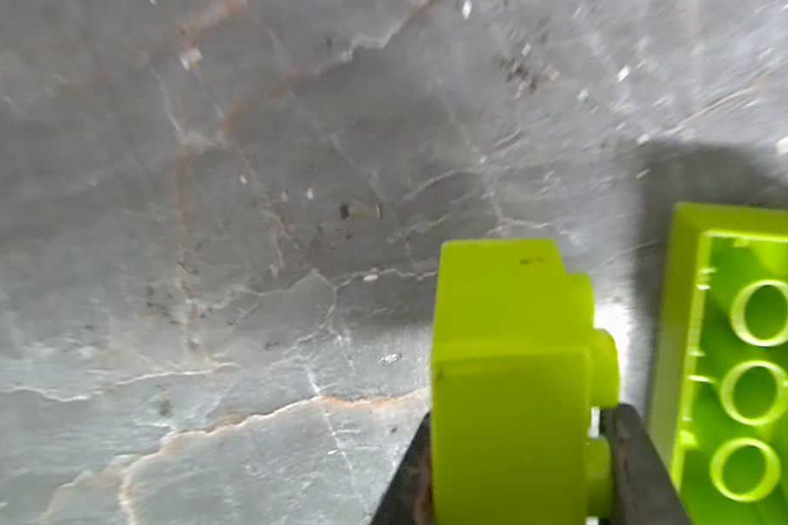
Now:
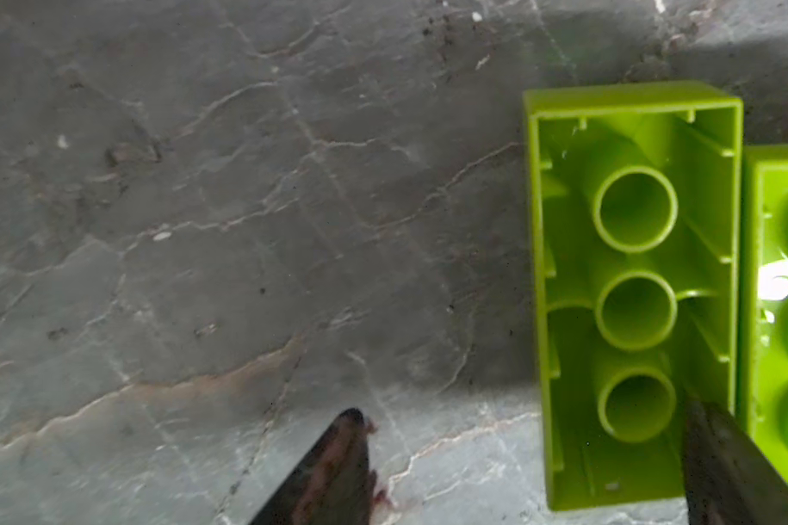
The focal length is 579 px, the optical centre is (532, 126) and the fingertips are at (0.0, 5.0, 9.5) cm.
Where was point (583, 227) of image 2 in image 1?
[719, 320]
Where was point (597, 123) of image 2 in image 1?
[750, 244]
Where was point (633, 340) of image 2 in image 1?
[749, 416]
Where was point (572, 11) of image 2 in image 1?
[716, 144]
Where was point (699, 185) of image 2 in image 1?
out of view
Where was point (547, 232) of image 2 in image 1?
[701, 321]
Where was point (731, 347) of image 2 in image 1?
out of view
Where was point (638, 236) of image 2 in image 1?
[762, 333]
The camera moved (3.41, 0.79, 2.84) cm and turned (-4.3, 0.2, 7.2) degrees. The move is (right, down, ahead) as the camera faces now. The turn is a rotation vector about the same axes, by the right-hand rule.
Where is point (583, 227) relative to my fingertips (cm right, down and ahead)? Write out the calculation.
Match in image 1: (719, 320)
Lens distortion: small
With the camera's turn undone = (719, 320) rotated by (4.3, -0.2, -7.2) degrees = (733, 249)
Parallax in x = 733 - 583 = 150 px
Pixels from centre = 733 - 532 = 201 px
Depth = (focal length * move right - pixels from centre * move ahead) / parallax = (579 * 3.41 - 201 * 2.84) / 150 = (1974.39 - 570.84) / 150 = 1403.55 / 150 = 9.4 cm
Right of the camera = (x - centre x) * depth / focal length = (583 - 532) * 9.4 / 579 = 0.8 cm
Down from the camera = (y - centre y) * depth / focal length = (227 - 126) * 9.4 / 579 = 1.6 cm
Offset = (right, down, depth) - fingertips = (0.8, 1.6, 9.4) - (0.0, 5.0, 9.5) = (0.8, -3.4, -0.1) cm
Between the fingers? no
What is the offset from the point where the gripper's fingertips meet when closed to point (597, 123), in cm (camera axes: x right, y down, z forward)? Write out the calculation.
Match in image 1: (750, 244)
Lens distortion: small
With the camera's turn undone = (750, 244) rotated by (4.3, -0.2, -7.2) degrees = (756, 172)
Parallax in x = 756 - 597 = 159 px
Pixels from centre = 756 - 532 = 224 px
Depth = (focal length * move right - pixels from centre * move ahead) / parallax = (579 * 3.41 - 224 * 2.84) / 159 = (1974.39 - 636.16) / 159 = 1338.23 / 159 = 8.4 cm
Right of the camera = (x - centre x) * depth / focal length = (597 - 532) * 8.4 / 579 = 0.9 cm
Down from the camera = (y - centre y) * depth / focal length = (123 - 126) * 8.4 / 579 = 0.0 cm
Offset = (right, down, depth) - fingertips = (0.9, 0.0, 8.4) - (0.0, 5.0, 9.5) = (0.9, -5.0, -1.1) cm
Between the fingers? no
